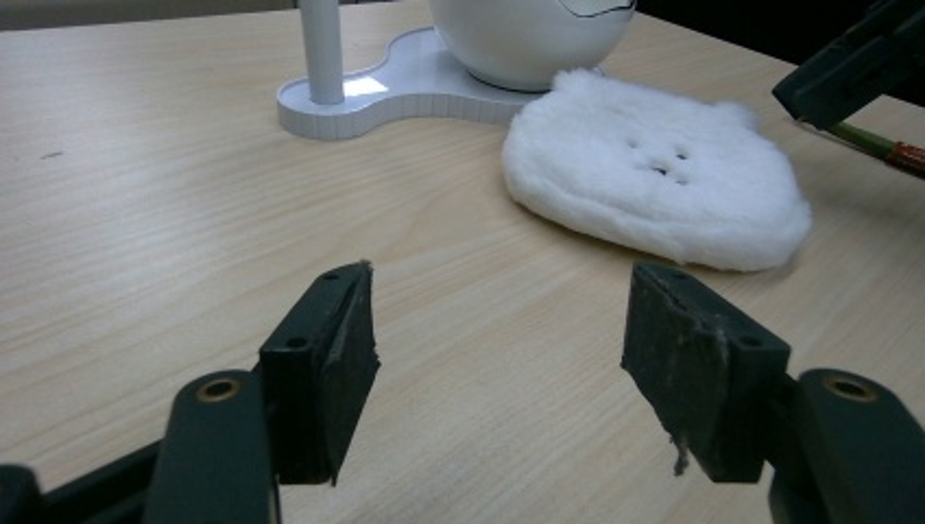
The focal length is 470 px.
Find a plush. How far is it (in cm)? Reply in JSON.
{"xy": [640, 164], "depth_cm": 22.7}
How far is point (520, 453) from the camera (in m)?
0.137
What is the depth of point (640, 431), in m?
0.147
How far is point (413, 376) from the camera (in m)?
0.153
